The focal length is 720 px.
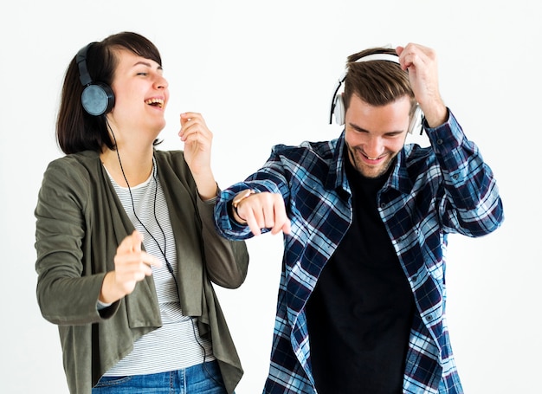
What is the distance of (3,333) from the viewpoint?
8.43 feet

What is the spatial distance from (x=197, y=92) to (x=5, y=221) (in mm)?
864

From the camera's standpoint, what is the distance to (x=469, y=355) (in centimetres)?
305

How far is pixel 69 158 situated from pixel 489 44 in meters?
1.89

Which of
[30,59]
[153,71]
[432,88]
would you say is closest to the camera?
[432,88]

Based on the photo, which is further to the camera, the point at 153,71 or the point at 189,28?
the point at 189,28

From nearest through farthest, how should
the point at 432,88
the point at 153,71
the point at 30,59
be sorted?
1. the point at 432,88
2. the point at 153,71
3. the point at 30,59

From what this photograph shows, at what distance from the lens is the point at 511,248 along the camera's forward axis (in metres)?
2.99

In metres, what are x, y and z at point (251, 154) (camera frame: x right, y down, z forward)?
(-0.08, -0.17, 2.86)

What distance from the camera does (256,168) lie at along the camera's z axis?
9.45 ft

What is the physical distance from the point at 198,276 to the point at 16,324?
1087 mm

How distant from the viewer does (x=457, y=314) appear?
118 inches

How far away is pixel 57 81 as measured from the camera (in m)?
2.64

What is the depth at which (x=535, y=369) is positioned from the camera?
303cm

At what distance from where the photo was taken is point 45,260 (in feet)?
5.36

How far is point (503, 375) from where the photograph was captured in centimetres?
304

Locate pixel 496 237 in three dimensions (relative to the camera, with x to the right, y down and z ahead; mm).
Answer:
(938, 169, 3000)

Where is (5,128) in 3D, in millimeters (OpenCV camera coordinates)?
(-948, -244, 2578)

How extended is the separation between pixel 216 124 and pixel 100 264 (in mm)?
1204

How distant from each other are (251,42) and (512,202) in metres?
1.25

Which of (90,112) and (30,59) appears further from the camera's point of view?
(30,59)

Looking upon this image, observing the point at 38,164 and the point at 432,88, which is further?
the point at 38,164

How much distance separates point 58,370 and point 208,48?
1.35 meters
